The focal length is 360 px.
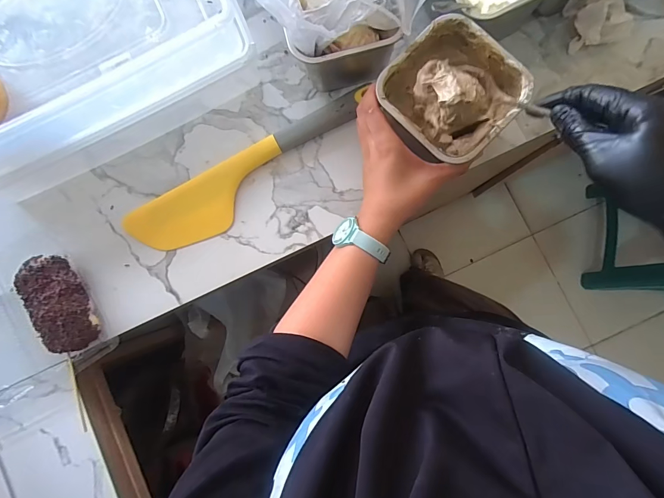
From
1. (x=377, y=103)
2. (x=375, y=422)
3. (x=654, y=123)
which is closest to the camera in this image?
(x=375, y=422)

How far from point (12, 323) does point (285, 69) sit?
1.452ft

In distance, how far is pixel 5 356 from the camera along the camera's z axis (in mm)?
444

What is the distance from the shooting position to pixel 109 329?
17.14 inches

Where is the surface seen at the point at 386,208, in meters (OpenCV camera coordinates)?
(0.053, -0.040, 0.343)

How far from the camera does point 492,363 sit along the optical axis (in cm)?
17.2

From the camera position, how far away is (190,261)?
0.436 meters

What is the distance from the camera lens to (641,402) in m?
0.170

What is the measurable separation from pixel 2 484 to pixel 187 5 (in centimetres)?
56.6

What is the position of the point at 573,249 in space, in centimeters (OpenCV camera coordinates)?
(81.4, -0.2, 118.3)

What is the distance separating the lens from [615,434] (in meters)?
0.145

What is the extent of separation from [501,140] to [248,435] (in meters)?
0.391

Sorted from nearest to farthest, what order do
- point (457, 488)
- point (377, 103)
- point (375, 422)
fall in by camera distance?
1. point (457, 488)
2. point (375, 422)
3. point (377, 103)

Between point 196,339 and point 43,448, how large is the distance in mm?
260

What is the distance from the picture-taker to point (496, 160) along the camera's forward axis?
1.113 m

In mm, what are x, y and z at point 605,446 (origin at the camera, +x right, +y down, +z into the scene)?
(106, 76, 140)

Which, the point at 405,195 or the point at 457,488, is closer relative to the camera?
the point at 457,488

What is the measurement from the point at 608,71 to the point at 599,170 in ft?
0.903

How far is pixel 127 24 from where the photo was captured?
14.63 inches

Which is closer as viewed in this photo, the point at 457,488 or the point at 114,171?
the point at 457,488

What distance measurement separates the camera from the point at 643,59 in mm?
400

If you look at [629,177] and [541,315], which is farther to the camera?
[541,315]

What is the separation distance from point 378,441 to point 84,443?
42.5 cm
